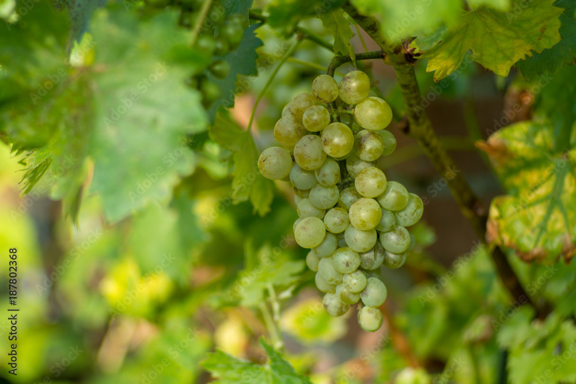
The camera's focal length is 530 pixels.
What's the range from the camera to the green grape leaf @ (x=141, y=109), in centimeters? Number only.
20.7
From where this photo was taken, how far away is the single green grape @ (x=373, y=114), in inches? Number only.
9.2
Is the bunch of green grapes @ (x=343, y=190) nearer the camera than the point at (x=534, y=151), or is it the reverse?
bunch of green grapes @ (x=343, y=190)
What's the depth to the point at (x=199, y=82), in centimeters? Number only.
28.2
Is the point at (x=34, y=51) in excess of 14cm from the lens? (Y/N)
Y
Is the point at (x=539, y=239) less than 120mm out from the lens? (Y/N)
N
